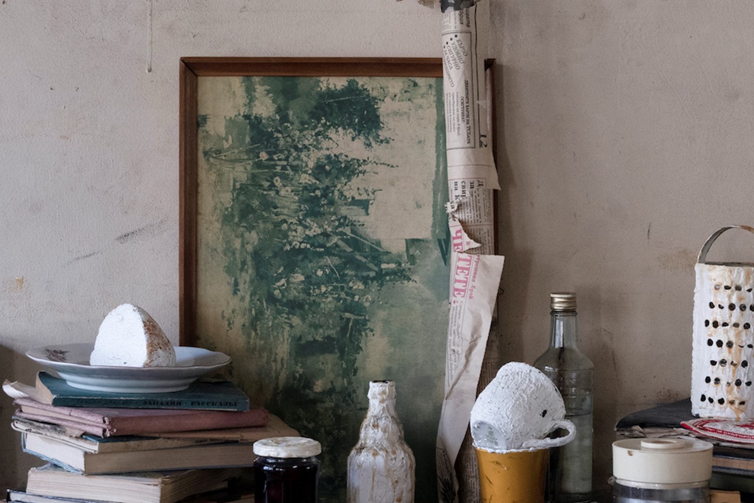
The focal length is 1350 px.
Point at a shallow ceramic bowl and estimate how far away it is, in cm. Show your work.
Position in the image: (128, 377)
Endpoints: (27, 353), (226, 364)
Apparent size = √((226 − 27)² + (364 − 353)²) = 199 px
True size ≈ 22.4 cm
Distance = focal length × true size / apparent size = 1350 × 22.4 / 199 = 152.0 cm
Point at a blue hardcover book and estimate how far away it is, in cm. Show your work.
Position in the image: (141, 399)
Endpoints: (37, 391), (247, 399)
Apparent size = √((247 − 37)² + (399 − 391)²) = 210 px
True size ≈ 23.4 cm
Distance = focal length × true size / apparent size = 1350 × 23.4 / 210 = 150.4 cm
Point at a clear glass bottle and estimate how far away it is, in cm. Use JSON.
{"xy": [578, 410], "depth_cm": 161.2}
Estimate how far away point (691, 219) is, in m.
1.69
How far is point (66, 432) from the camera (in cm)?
148.4
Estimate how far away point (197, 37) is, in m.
1.68
